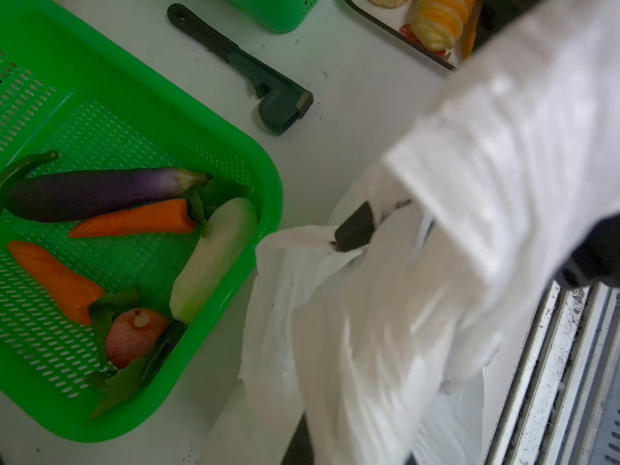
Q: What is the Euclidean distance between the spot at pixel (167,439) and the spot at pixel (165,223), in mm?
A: 212 millimeters
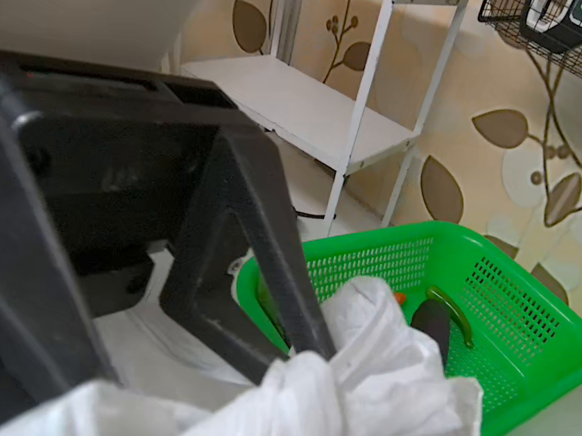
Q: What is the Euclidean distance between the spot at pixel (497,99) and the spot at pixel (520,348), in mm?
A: 324 millimeters
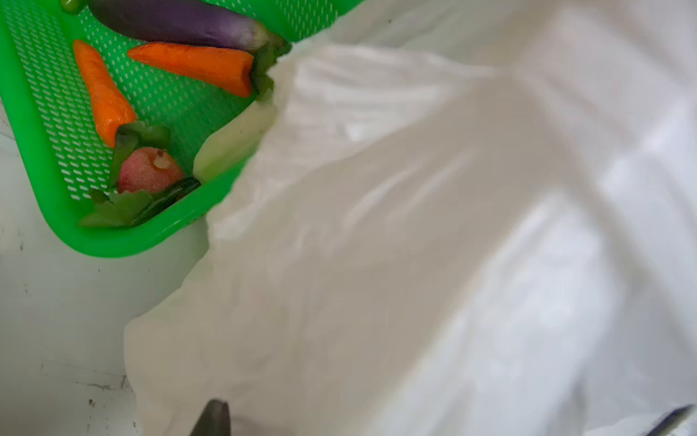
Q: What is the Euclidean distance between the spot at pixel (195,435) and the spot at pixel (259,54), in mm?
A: 299 millimeters
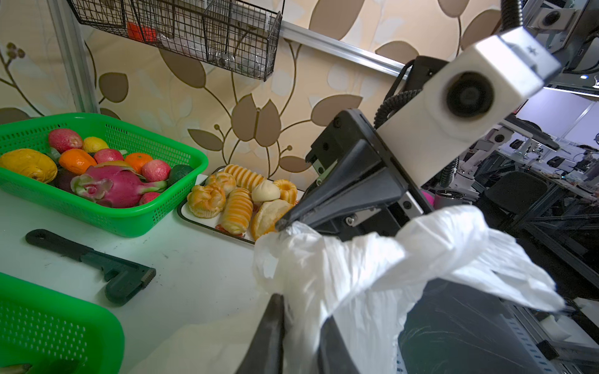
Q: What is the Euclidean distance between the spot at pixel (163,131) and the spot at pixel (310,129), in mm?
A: 458 millimeters
